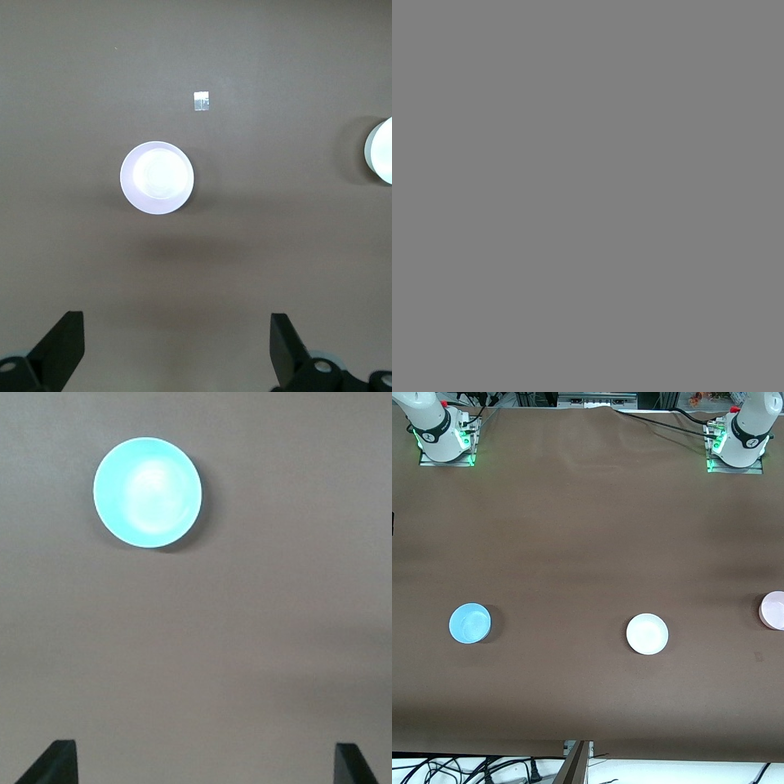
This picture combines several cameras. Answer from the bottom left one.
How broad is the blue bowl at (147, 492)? ~12.4 centimeters
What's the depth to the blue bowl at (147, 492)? ~52.1 centimeters
